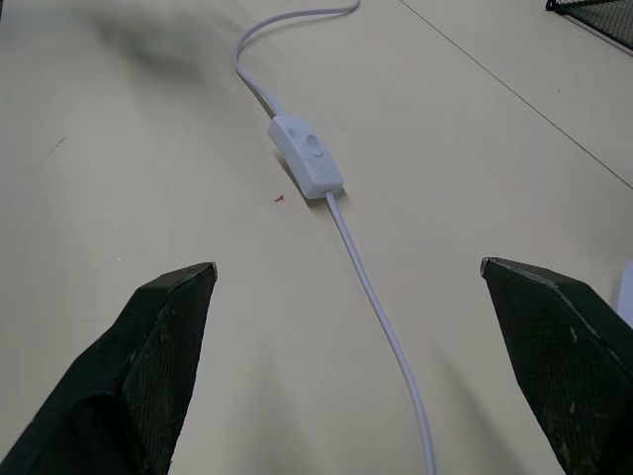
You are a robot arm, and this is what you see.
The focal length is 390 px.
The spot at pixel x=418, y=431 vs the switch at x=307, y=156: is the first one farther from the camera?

nope

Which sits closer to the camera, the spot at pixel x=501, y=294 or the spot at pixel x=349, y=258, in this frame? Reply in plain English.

The spot at pixel x=501, y=294.

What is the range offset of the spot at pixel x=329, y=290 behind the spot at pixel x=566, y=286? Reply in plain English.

Around 126 mm deeper.

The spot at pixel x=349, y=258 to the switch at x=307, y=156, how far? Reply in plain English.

It's about 63 mm.

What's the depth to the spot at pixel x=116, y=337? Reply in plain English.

Roughly 64 mm from the viewpoint.

